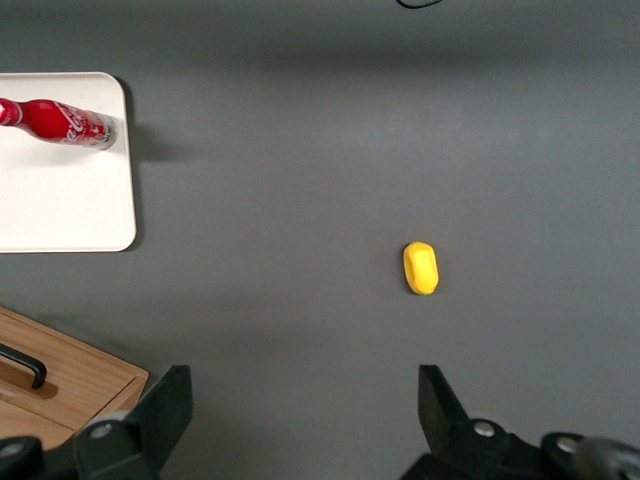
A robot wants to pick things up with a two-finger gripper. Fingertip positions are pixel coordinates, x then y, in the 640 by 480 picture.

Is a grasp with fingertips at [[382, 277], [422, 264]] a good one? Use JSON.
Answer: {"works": false, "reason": "finger_hits_object"}

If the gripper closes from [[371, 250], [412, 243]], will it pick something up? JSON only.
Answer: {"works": false, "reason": "finger_hits_object"}

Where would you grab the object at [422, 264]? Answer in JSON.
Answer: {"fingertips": [[398, 270], [438, 262]]}

